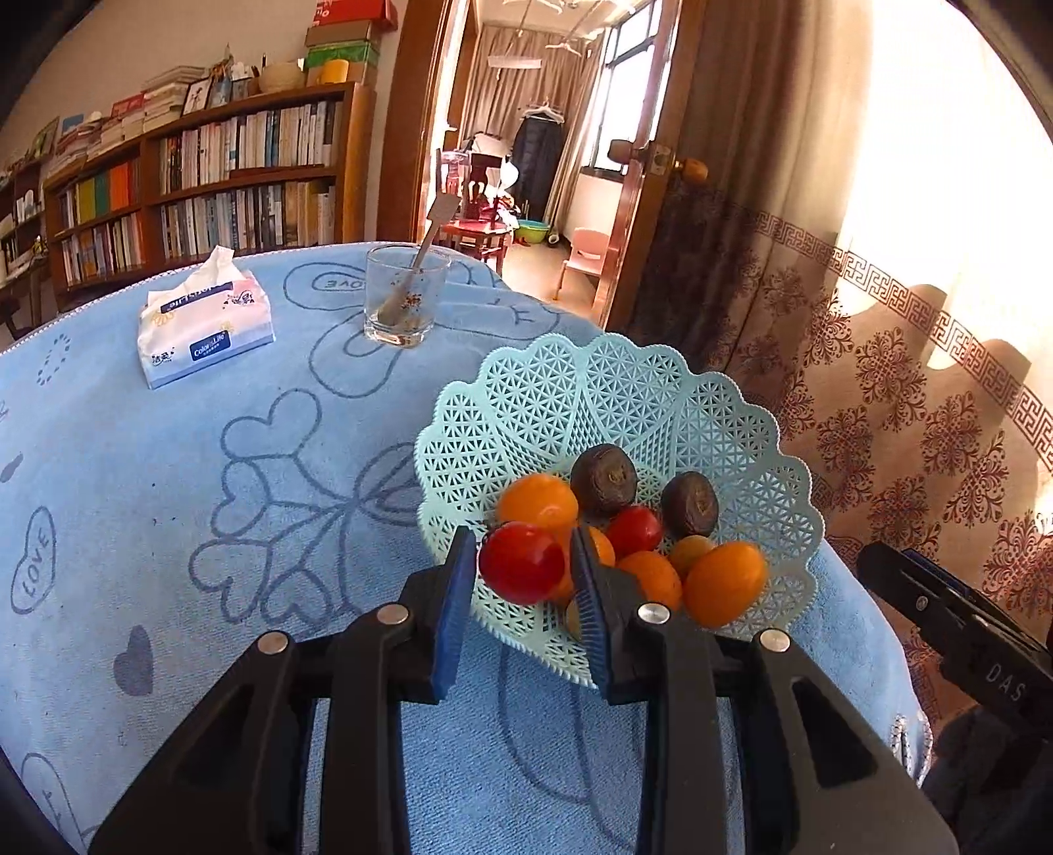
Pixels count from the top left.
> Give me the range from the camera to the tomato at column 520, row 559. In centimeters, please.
11.0 cm
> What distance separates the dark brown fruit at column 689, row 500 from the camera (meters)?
0.207 m
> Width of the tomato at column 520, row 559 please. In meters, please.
0.025 m
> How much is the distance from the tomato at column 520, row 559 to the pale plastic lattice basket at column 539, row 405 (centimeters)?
15.4 cm
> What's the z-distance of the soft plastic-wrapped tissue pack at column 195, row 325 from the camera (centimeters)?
23.6 cm
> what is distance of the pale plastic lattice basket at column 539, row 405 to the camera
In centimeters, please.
25.4 cm
